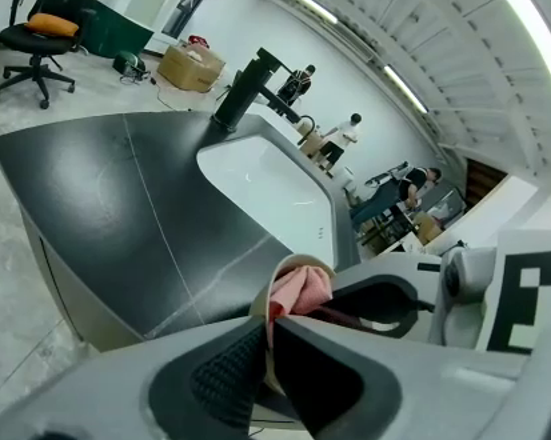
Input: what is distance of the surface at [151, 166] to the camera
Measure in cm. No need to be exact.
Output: 19 cm, roughly.
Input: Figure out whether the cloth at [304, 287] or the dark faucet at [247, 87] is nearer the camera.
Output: The cloth, it seems.
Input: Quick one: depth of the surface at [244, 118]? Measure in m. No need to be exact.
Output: Close to 0.57 m.
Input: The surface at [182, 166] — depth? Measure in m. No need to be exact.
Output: That's 0.23 m.
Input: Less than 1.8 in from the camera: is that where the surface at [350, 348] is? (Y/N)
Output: N
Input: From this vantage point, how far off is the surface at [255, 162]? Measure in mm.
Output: That's 415 mm.
